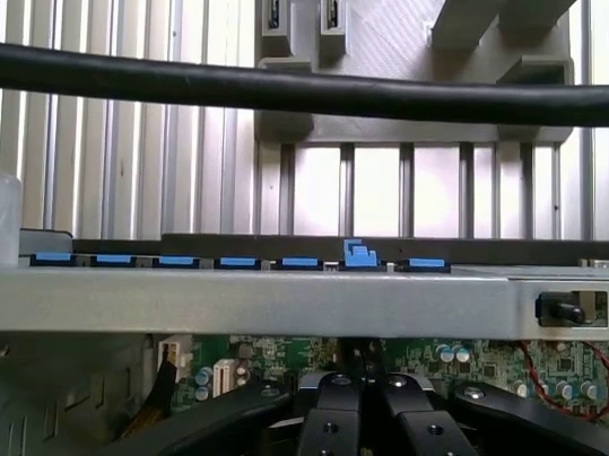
What's the z-distance of the surface at [144, 360] from the camera? Roughly is fine.

about 0.26 m

What's the z-distance of the surface at [363, 180] from the camera? Roughly is fine.

about 0.29 m

What's the z-distance of the surface at [280, 41] from the camera? Roughly is fine.

about 0.27 m

What's the z-distance of the surface at [140, 200] from the camera? Roughly is fine.

about 0.30 m

What's the z-distance of the surface at [59, 113] from the camera? Roughly is fine.

about 0.31 m

